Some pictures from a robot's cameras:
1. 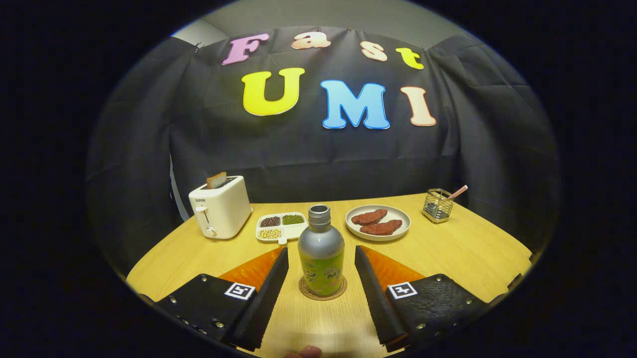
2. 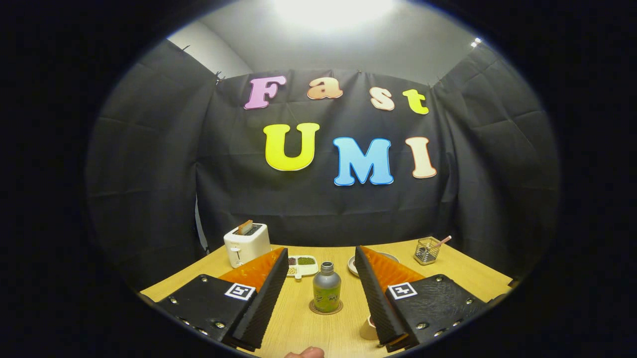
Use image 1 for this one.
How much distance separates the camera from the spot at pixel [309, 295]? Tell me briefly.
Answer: It's about 228 mm away.
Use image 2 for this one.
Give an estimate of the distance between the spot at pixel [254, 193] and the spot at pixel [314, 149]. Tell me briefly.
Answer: About 426 mm apart.
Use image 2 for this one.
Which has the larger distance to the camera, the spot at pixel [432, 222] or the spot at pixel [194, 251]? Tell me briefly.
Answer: The spot at pixel [432, 222] sits farther back.
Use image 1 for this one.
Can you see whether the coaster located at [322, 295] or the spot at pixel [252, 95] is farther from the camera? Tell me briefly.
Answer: The spot at pixel [252, 95] is farther.
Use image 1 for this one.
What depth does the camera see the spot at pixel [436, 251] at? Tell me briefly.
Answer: Roughly 293 mm.
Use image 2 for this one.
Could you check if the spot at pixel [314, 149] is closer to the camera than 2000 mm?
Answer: Yes
